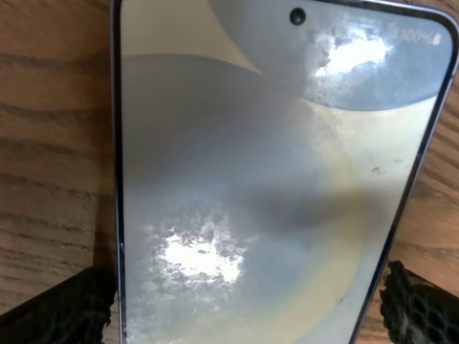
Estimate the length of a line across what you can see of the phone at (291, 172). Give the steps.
True span: about 7.7 cm
Edge pixels: (116, 172), (417, 172)
Span in the image = 417 - 116 = 301 px
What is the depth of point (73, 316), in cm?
7.8
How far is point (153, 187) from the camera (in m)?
0.076
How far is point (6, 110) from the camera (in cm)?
7.6
